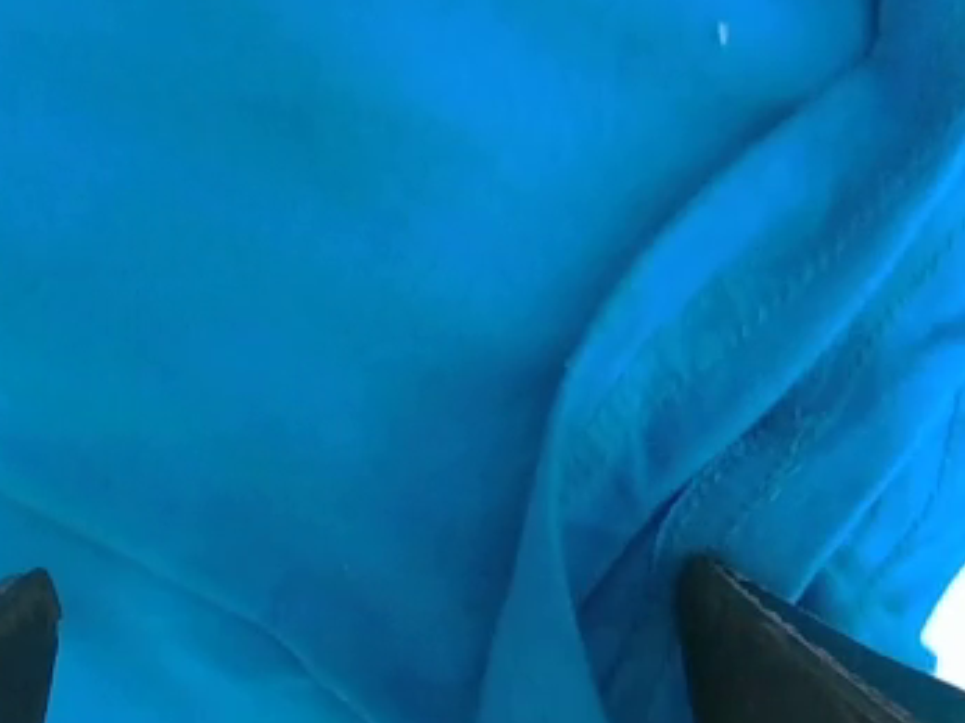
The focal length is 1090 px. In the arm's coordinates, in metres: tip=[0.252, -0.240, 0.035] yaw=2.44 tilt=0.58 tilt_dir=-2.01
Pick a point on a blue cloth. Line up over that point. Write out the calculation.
Blue cloth: at (349, 226)
Where the gripper would land: (371, 573)
Offset right in the image ≈ -0.002 m
Offset up in the image ≈ 0.049 m
Image right, in the arm's axes = (cos(yaw), sin(yaw)) = (cos(2.44), sin(2.44)) = (-0.764, 0.645)
Image up, in the arm's axes = (-sin(yaw), cos(yaw)) = (-0.645, -0.764)
Move = offset right × image right + offset up × image up = -0.002 × (-0.764, 0.645) + 0.049 × (-0.645, -0.764) = (-0.030, -0.039) m
Goal = tip + move = (0.252, -0.240) + (-0.030, -0.039) = (0.222, -0.279) m
Length of the move = √((-0.030)² + (-0.039)²) = 0.049 m
Lined up before moving (within 0.02 m)? 0.049 ≥ 0.02, so no
